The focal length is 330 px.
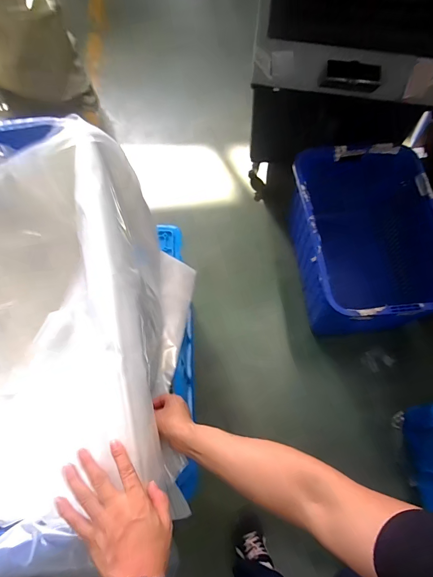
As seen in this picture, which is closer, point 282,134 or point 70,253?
point 70,253

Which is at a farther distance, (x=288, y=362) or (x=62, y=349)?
(x=288, y=362)

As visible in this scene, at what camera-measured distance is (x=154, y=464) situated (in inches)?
16.93

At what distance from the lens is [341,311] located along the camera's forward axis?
1.056 metres

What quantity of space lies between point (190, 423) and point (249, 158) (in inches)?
60.21

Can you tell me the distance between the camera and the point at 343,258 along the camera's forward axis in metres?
1.566

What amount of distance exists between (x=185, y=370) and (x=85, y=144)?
84.8cm

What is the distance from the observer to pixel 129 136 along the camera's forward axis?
1.949 meters

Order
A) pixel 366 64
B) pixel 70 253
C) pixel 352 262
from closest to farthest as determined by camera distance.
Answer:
1. pixel 70 253
2. pixel 366 64
3. pixel 352 262

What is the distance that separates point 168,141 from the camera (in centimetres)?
192.6

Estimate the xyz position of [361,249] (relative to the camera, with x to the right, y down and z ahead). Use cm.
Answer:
(65.7, -16.8, 148.5)

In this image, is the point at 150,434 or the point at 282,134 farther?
the point at 282,134

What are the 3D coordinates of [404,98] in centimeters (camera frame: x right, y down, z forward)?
(71.2, -71.1, 130.4)

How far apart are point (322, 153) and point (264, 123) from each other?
1.037 feet

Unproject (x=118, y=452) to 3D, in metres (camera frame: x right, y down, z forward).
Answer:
(-0.120, 0.202, 0.387)

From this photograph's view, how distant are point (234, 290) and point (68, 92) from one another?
1385 mm

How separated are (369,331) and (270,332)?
46.9cm

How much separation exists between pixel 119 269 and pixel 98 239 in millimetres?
66

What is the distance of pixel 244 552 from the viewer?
3.211ft

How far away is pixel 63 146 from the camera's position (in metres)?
0.631

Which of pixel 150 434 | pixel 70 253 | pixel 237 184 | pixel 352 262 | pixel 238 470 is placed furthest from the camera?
pixel 237 184

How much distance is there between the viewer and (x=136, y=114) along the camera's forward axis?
1994 mm

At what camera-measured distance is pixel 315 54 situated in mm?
1248
